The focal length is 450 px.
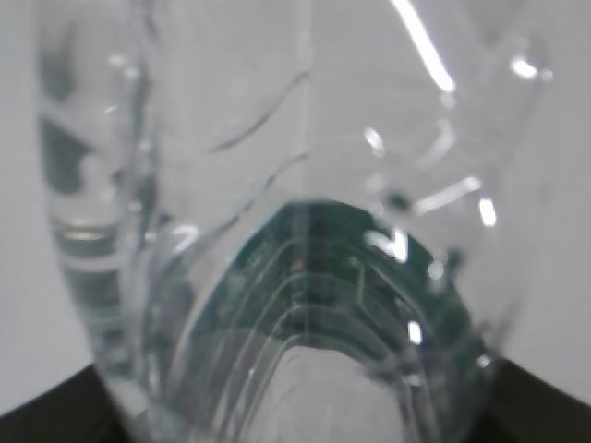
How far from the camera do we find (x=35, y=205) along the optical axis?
0.295m

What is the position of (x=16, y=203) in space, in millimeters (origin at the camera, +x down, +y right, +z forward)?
(-1, -171, 278)

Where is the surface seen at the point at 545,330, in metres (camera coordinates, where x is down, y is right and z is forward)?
(0.080, 0.157, 0.290)

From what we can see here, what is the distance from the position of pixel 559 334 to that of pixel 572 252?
53mm

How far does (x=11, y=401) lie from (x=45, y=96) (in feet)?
0.664

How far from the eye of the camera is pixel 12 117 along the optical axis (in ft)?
0.869

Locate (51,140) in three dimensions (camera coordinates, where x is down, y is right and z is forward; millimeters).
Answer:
(-41, -157, 292)

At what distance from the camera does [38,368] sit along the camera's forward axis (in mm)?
323

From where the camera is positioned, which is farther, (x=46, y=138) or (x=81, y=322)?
(x=81, y=322)

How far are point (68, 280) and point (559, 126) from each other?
0.351 meters

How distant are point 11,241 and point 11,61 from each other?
107 mm

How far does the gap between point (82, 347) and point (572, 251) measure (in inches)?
14.50

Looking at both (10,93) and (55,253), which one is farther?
(55,253)

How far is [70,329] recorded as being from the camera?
0.353m

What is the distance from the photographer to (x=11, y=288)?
0.286m

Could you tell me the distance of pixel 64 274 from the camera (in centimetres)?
33.4

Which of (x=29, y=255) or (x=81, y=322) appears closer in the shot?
(x=29, y=255)

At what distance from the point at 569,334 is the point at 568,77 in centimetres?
16.1

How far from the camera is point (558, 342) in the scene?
0.946 feet

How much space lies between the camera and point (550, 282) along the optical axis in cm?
28.9

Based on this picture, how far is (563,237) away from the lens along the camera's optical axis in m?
0.288
